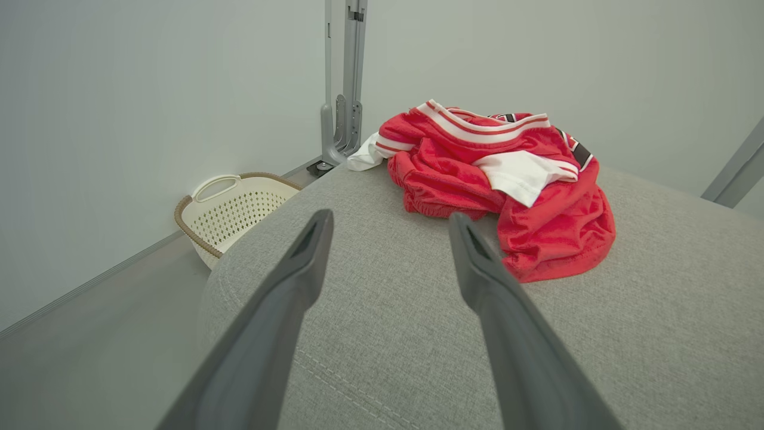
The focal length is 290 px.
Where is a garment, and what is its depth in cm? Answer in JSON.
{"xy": [476, 165], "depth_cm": 27.4}
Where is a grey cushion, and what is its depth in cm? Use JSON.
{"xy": [656, 317], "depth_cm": 21.3}
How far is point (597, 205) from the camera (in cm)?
28.8
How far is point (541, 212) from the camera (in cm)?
23.9
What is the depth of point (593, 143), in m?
0.663
